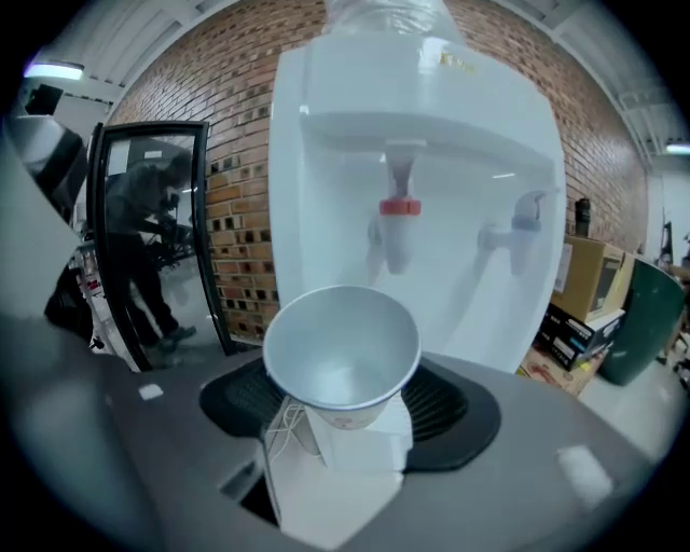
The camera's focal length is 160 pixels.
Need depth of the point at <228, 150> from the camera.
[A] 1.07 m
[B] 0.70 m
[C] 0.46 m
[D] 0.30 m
C
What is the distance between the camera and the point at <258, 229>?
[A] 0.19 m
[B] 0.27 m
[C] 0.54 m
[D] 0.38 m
C
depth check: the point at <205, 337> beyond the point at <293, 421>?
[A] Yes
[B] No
A
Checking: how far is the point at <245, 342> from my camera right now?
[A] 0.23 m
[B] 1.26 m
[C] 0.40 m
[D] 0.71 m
D
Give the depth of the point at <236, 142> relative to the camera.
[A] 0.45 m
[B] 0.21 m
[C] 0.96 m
A
